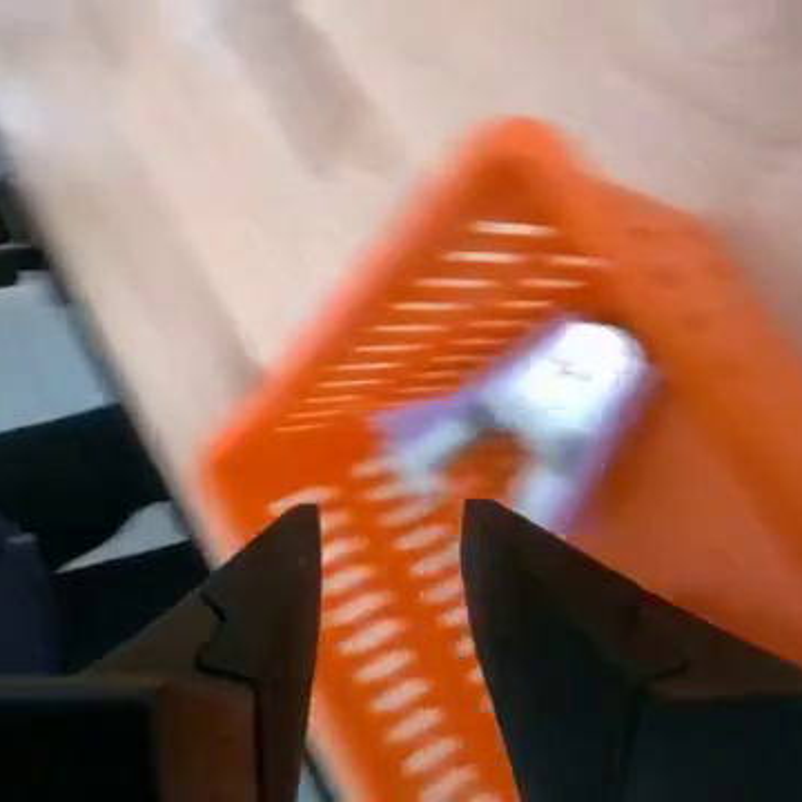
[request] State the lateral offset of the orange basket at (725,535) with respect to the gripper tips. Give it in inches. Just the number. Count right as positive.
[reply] 2.6
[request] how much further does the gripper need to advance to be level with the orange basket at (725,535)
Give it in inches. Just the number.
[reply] 0.9
